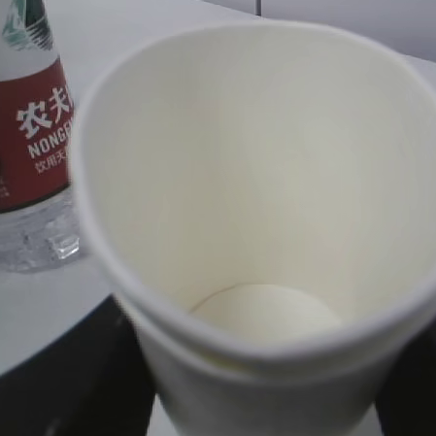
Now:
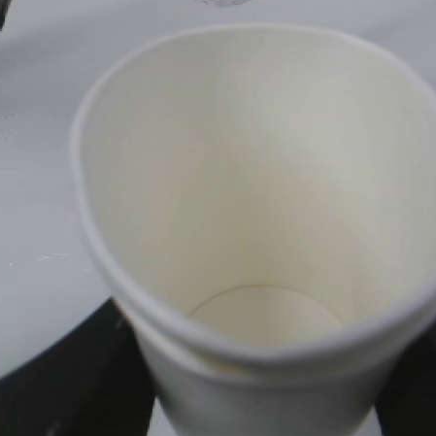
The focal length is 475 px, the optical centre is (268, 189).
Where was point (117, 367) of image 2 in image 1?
on the gripper
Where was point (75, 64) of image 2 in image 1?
out of view
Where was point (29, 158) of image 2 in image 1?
out of view
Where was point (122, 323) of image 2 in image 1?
on the gripper
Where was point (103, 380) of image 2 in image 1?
on the gripper
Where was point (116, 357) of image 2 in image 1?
on the gripper
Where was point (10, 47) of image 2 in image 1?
out of view
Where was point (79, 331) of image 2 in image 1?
on the gripper
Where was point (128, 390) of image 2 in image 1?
on the gripper
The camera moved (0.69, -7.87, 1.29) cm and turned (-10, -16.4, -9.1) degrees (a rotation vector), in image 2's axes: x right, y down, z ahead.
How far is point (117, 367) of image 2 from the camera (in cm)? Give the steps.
In image 1: it moves with the camera, so can't triangulate
Estimated depth ≈ 7.9 cm
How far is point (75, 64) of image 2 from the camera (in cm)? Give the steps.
In image 1: out of view, so can't triangulate
Estimated depth ≈ 40.5 cm
